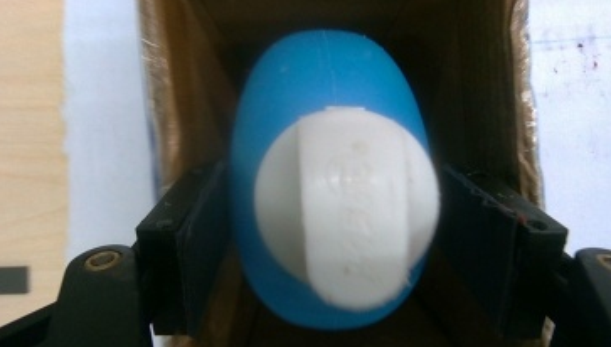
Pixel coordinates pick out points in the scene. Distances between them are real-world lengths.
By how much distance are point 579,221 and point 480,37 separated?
0.718 ft

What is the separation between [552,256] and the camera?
0.068 metres

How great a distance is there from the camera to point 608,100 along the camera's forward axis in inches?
10.17

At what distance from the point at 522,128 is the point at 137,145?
0.247m

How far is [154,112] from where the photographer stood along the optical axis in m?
0.094

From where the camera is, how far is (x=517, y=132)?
94 millimetres

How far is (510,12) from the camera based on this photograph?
0.308 feet

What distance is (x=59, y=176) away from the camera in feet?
0.889

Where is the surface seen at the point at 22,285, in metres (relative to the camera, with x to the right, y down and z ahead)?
(-0.216, 0.086, 0.274)

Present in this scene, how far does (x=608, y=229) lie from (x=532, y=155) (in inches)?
9.05

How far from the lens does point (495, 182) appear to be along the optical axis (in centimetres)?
8.4

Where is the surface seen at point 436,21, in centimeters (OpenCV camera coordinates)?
(5.0, -5.8, 13.8)

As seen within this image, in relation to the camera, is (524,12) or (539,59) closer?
(524,12)

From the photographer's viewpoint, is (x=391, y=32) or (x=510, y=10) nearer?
(x=510, y=10)

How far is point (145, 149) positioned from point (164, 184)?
0.655ft

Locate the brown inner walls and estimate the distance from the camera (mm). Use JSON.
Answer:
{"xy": [192, 86], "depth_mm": 115}

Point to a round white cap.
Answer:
(332, 213)

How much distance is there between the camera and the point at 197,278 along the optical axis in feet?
0.242

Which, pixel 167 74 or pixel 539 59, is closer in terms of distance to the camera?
pixel 167 74
